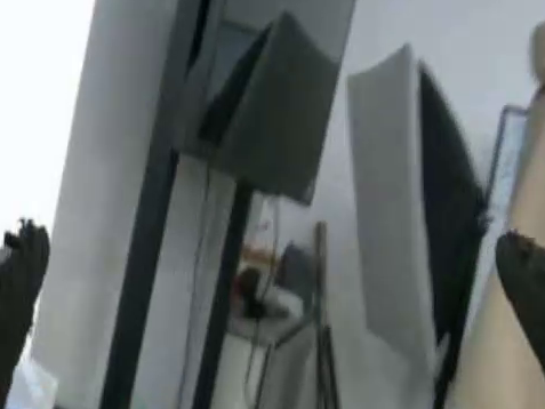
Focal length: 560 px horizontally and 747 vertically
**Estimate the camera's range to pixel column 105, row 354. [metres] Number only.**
1.040

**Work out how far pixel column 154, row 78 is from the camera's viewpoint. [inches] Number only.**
39.1

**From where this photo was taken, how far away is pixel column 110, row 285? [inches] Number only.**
39.6

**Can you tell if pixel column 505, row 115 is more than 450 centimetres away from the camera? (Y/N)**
N.

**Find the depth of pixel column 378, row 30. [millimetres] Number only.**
2851

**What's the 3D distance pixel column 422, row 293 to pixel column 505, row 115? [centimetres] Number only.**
114.4

